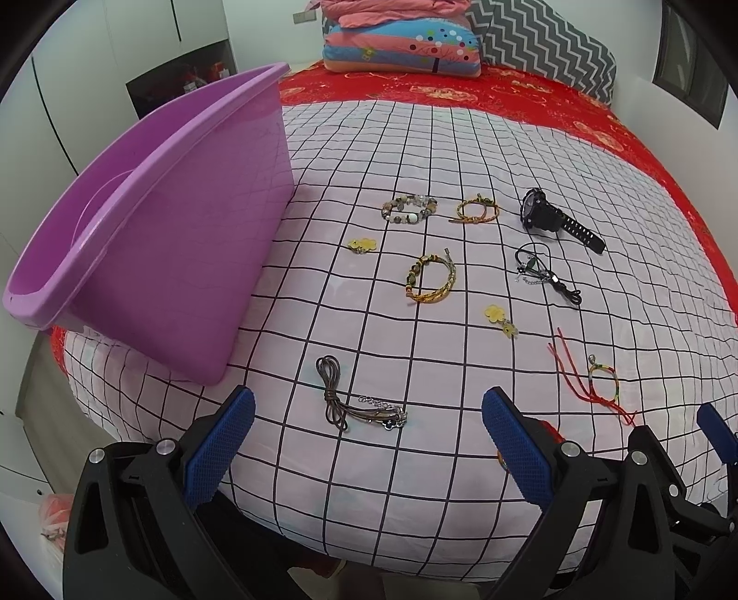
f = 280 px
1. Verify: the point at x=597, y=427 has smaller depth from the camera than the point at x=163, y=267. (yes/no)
No.
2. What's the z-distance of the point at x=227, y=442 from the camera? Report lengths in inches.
3
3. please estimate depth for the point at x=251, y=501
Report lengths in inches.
8
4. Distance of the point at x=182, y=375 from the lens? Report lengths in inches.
8
